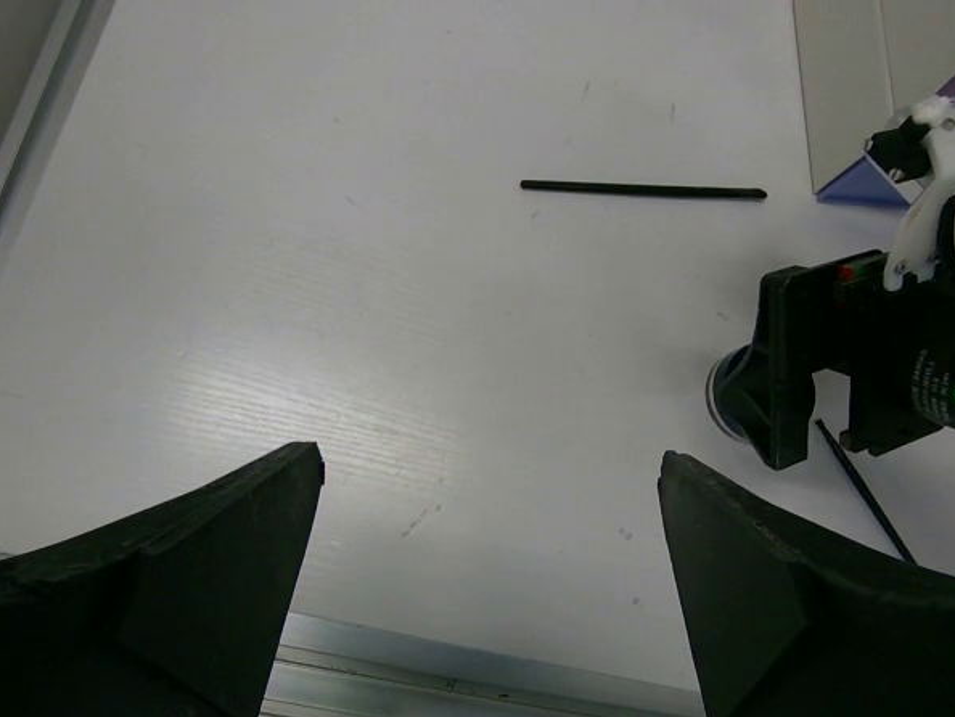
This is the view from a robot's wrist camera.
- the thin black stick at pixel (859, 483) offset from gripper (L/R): 0.237 meters to the right.
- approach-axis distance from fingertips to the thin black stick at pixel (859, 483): 0.139 meters.
